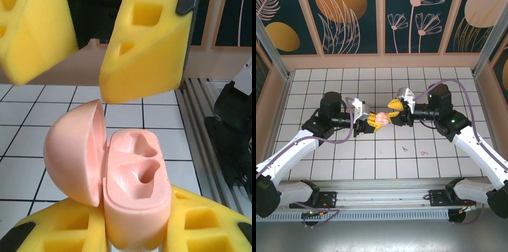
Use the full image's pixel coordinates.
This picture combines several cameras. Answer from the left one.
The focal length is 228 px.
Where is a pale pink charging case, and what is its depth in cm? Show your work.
Pixel: (133, 177)
Endpoints: (63, 115), (166, 224)
Size in pixels = sqrt((166 - 63)**2 + (224 - 115)**2) = 150 px
True size ~ 4.5 cm
Distance = focal length * true size / size in pixels = 228 * 4.5 / 150 = 6.8 cm
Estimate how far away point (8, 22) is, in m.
0.09
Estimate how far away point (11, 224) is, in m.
0.36
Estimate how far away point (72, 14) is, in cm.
12.4
